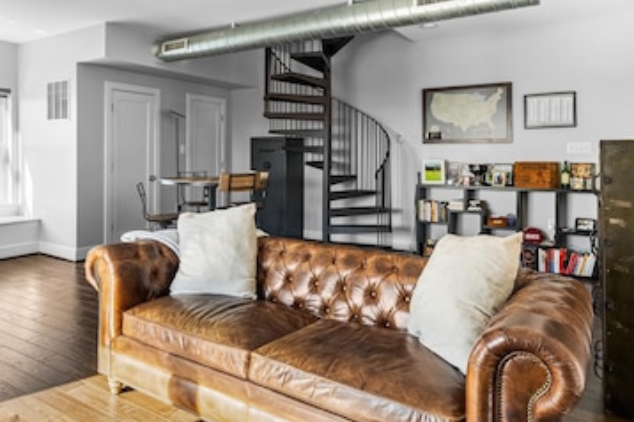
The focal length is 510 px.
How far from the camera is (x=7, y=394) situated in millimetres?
2644

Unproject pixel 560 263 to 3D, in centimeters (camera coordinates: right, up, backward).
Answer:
(243, -50, -559)

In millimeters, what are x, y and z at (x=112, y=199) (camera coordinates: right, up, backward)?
(-2661, 156, -6324)

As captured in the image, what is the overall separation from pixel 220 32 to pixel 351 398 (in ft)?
15.1

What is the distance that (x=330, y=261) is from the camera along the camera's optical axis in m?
2.79

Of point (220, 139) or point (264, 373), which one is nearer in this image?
point (264, 373)

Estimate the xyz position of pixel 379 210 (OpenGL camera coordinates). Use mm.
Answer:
(758, 39, -6610)

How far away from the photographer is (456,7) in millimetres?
4204

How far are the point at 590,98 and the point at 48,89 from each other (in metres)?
6.27

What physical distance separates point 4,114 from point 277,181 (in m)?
3.77

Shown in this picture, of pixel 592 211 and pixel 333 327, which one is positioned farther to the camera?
pixel 592 211

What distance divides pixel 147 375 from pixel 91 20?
4319 millimetres

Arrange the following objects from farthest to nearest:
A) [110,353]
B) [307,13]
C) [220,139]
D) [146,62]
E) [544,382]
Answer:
[220,139], [146,62], [307,13], [110,353], [544,382]

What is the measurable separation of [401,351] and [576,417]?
1276 mm

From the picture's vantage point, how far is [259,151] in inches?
284

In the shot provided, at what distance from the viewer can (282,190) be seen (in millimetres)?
7045

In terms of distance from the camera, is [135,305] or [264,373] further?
[135,305]

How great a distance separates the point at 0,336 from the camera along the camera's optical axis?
3.46m

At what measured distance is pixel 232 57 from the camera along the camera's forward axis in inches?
293

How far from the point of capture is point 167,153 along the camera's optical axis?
708 centimetres

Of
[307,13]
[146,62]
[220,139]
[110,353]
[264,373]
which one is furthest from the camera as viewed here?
[220,139]

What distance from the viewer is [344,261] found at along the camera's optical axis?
2.75 metres

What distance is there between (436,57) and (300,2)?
229cm
